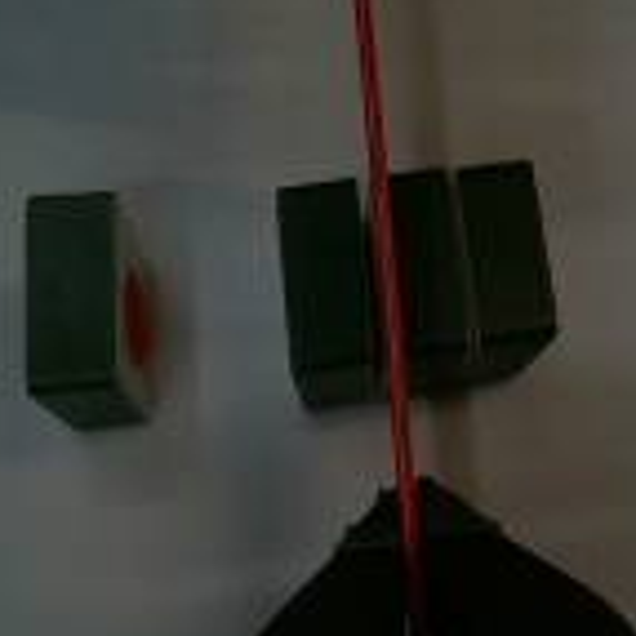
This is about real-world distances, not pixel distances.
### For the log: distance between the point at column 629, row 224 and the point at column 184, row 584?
Roughly 6 inches

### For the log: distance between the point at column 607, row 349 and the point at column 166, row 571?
Roughly 5 inches

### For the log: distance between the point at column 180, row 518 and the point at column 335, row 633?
Roughly 4 inches

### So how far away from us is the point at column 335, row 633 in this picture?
Roughly 3 inches

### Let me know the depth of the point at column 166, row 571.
Roughly 7 inches

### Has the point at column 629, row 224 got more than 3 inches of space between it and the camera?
Yep

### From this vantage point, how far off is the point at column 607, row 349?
Roughly 7 inches

